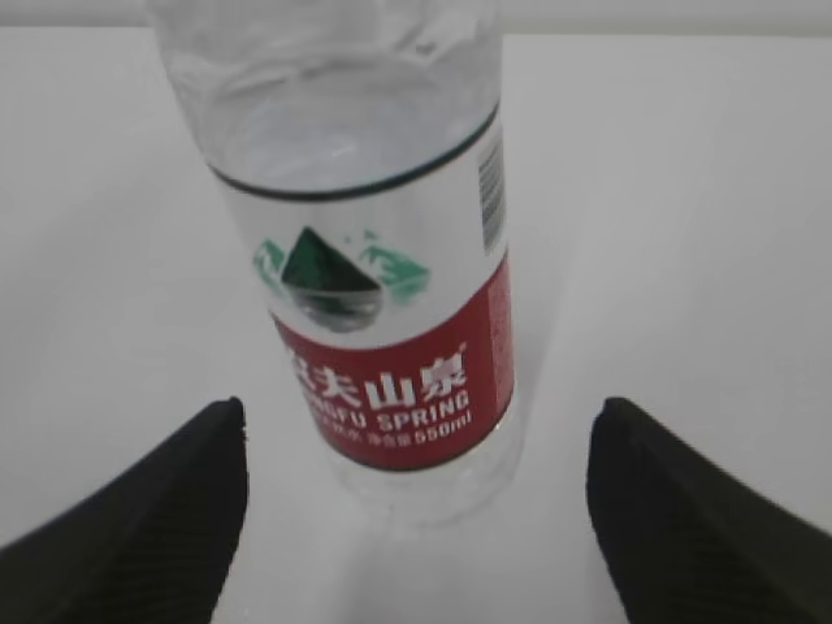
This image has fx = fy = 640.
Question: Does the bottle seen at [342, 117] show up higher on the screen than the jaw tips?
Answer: Yes

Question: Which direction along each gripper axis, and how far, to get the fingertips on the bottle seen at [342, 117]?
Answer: 0.5 inches to the left, 2.1 inches up, 0.5 inches forward

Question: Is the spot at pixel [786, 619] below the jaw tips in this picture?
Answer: Yes

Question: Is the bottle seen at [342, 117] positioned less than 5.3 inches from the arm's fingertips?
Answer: Yes

